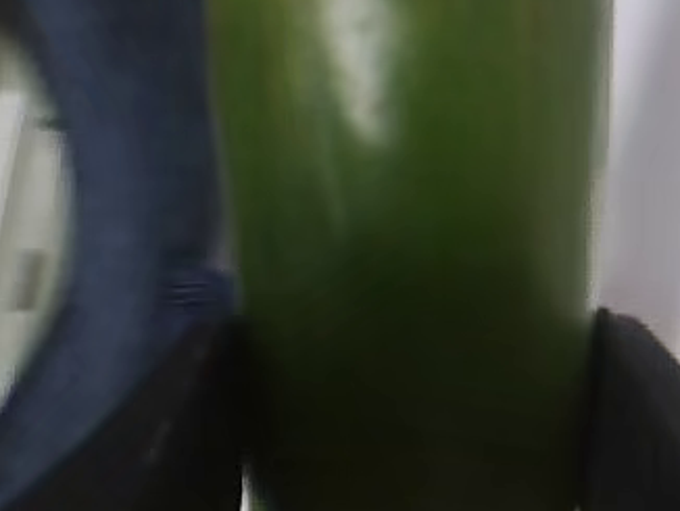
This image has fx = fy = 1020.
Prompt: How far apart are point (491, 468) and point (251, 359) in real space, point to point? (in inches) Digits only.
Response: 1.1

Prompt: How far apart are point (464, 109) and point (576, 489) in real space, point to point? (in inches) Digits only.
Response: 2.0

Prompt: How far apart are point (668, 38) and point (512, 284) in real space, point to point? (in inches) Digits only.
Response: 7.4

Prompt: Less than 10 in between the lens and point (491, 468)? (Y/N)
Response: Y

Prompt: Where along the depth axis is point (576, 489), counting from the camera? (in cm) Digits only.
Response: 11.7

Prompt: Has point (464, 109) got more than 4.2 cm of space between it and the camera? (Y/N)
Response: Y

